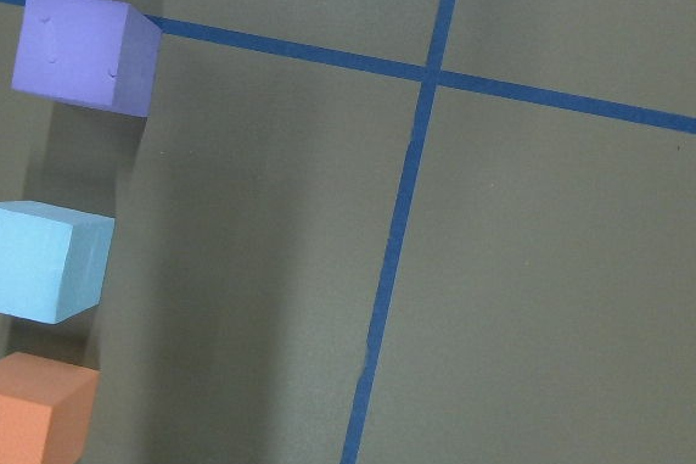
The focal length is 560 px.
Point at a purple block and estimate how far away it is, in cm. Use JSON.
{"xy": [85, 49], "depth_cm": 32.4}
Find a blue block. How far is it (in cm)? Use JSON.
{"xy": [34, 266], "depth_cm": 32.6}
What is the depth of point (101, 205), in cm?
38.6
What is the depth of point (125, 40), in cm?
32.8
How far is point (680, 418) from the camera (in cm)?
36.6
